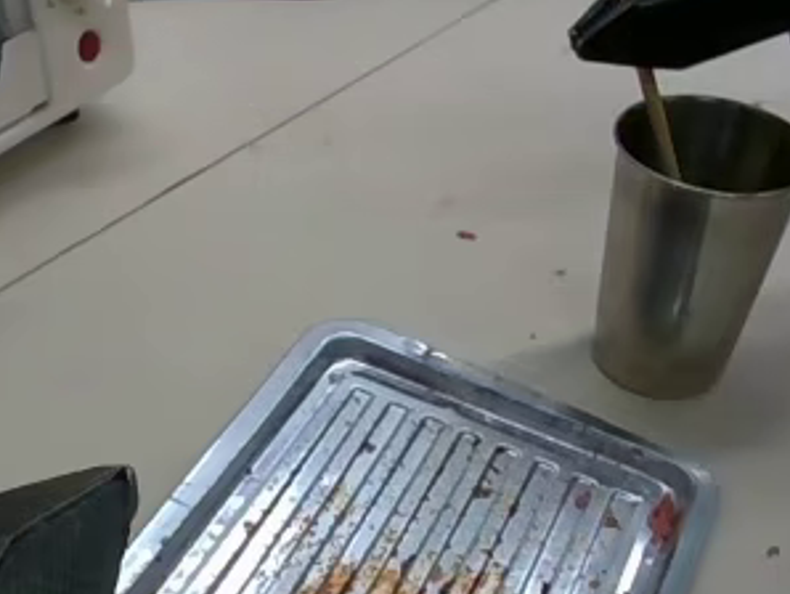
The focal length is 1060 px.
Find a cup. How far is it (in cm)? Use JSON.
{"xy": [698, 242], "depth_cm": 30.5}
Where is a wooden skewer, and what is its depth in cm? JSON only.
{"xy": [658, 128], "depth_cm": 32.1}
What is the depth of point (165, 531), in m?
0.287
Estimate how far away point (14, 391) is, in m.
0.332
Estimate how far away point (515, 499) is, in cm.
30.2
